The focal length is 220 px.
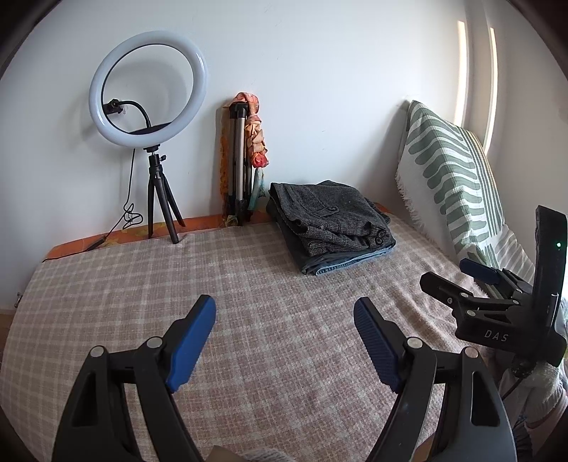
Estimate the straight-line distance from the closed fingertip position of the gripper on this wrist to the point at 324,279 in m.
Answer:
0.278

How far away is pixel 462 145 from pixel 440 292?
2.648ft

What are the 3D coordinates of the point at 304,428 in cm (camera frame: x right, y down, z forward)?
(2.2, 21.4, 18.3)

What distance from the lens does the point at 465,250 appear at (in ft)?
1.525

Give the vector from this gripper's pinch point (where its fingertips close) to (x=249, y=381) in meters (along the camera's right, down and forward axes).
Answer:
(-0.044, 0.139, 0.100)

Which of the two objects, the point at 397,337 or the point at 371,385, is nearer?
the point at 397,337

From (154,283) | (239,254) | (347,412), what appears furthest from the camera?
(239,254)

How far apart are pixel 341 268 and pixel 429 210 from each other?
0.399 meters

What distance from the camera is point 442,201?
52.8cm

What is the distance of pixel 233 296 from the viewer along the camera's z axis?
34.3cm

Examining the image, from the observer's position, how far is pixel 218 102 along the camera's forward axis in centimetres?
41.5

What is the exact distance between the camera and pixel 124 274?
0.344 meters

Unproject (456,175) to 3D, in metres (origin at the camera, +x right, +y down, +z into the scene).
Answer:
(0.528, -0.205, 0.497)

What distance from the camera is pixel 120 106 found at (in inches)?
11.84

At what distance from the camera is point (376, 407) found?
20.2 centimetres

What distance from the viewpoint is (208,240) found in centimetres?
46.2

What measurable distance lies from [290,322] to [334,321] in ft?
0.229

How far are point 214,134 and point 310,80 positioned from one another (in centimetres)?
28.1

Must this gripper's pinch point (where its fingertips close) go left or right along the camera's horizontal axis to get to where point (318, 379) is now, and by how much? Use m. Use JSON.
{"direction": "right", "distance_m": 0.044}

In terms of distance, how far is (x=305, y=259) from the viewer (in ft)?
1.268

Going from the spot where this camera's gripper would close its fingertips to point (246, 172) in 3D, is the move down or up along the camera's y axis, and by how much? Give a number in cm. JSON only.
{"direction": "up", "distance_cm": 19.4}

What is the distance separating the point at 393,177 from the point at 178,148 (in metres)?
0.718

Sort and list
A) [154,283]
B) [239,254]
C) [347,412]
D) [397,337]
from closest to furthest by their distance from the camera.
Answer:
[397,337] → [347,412] → [154,283] → [239,254]

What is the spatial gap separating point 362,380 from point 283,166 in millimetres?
516

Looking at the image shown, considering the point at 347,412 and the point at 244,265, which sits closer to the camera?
the point at 347,412

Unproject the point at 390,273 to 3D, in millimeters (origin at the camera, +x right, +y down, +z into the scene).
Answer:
(224, 66, 425)
